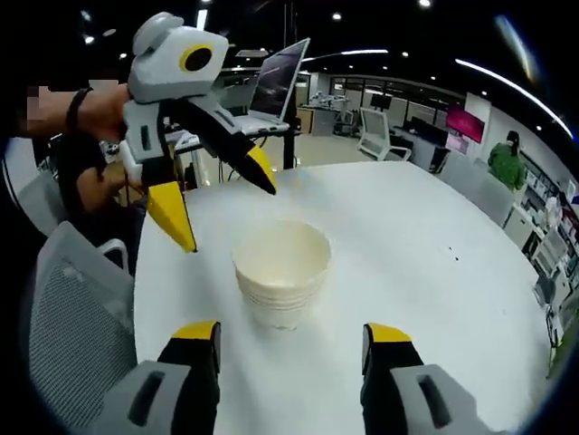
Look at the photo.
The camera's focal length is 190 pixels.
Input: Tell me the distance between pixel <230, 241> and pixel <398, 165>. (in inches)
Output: 33.4 inches
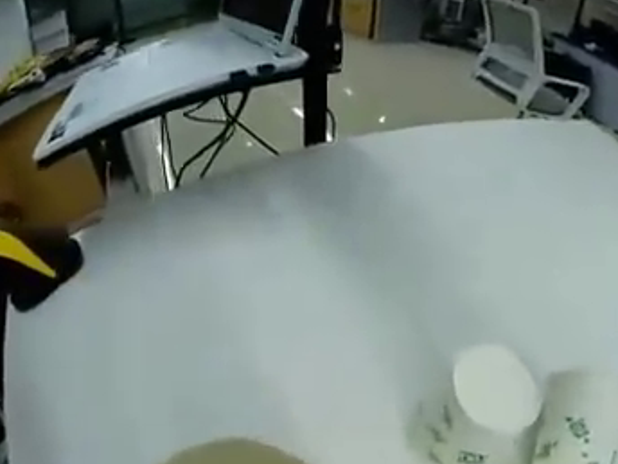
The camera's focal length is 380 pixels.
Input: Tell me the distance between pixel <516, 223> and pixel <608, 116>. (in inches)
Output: 144.0 inches
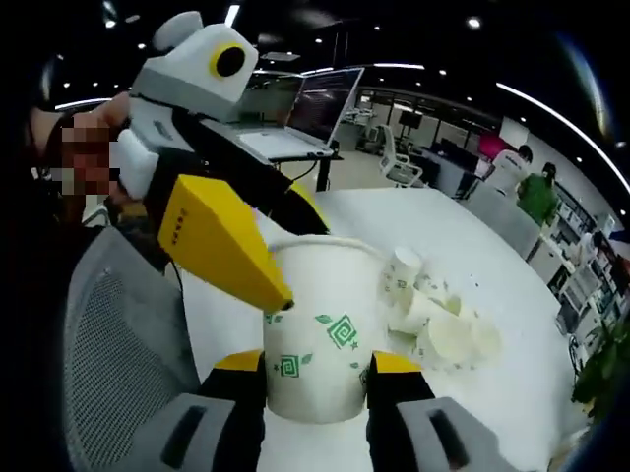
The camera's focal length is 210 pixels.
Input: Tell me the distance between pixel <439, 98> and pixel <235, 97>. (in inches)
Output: 209.8 inches
